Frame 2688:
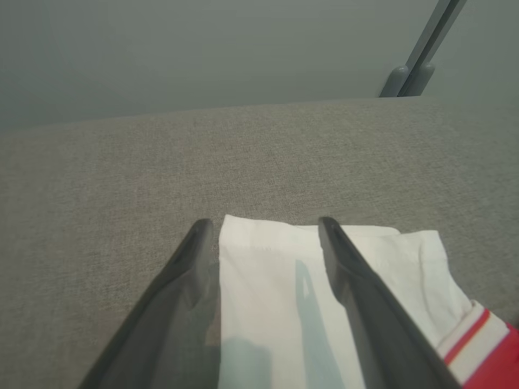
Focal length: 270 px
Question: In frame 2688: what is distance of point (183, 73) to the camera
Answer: 44.3 centimetres.

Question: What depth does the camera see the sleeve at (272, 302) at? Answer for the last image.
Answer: 13.4 centimetres.

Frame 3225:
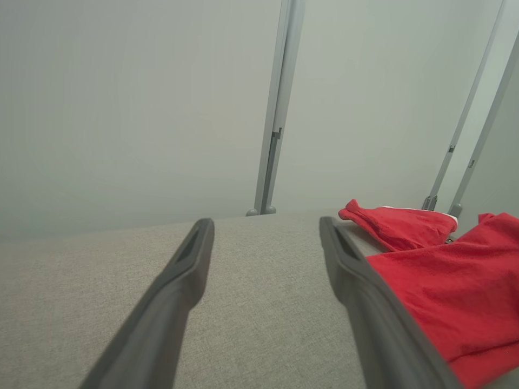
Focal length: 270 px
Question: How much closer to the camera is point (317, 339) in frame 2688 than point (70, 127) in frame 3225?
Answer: 44.6 centimetres.

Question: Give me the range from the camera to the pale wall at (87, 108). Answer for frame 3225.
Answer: 57.4 centimetres.

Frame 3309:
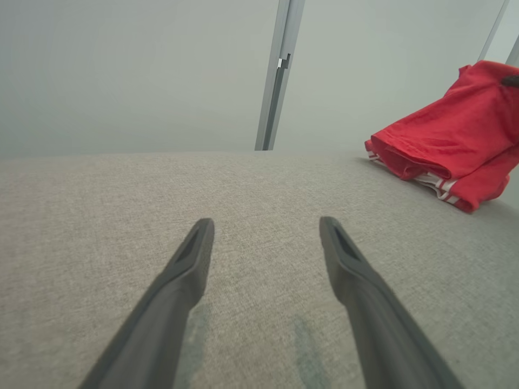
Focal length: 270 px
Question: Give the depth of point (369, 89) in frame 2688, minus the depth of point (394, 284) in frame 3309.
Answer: 44.9 centimetres.

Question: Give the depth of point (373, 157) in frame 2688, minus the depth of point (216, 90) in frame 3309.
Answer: -41.4 centimetres.

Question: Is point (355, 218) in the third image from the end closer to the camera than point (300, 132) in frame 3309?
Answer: Yes.

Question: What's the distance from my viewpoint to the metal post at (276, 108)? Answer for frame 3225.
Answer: 78.5 centimetres.

